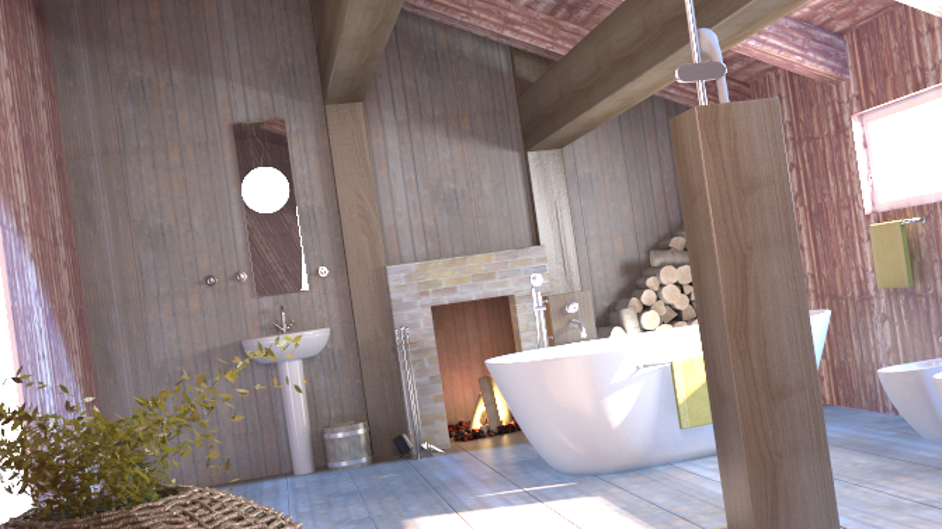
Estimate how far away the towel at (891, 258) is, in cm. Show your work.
Opposite edges: (888, 221), (894, 288)
Real size ≈ 36.7 cm
Apparent size = √((894 - 888)² + (288 - 221)²) = 67 px
Focal length ≈ 1240 px
Distance = focal length × real size / apparent size = 1240 × 36.7 / 67 = 679.2 cm
